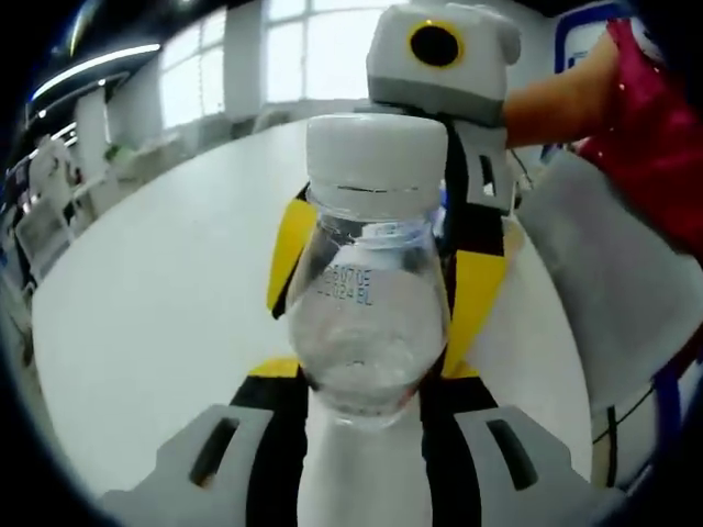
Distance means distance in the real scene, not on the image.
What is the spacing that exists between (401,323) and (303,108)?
2.851m

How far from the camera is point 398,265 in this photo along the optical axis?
6.0cm

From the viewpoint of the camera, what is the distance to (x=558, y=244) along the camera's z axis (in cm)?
29.0

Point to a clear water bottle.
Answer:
(368, 318)

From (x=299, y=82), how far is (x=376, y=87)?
9.160 feet

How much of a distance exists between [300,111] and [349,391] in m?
2.876

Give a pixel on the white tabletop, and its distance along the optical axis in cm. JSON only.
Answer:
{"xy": [165, 296], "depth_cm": 21.0}

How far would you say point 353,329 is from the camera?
0.063 m

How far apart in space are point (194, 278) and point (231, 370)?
0.145 metres

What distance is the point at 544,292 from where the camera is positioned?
24.3 cm

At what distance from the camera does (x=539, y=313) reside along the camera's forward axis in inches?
8.50

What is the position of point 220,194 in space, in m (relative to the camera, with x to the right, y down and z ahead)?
(-0.310, -0.139, 0.435)

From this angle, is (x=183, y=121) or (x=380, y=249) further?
(x=183, y=121)

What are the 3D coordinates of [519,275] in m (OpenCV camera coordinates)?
(0.220, 0.024, 0.270)

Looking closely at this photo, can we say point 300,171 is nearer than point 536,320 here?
No

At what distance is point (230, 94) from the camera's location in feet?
7.029

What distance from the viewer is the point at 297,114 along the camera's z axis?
2.284 metres

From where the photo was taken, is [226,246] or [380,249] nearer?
[380,249]

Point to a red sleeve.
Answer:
(648, 132)

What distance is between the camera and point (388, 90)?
0.103 m
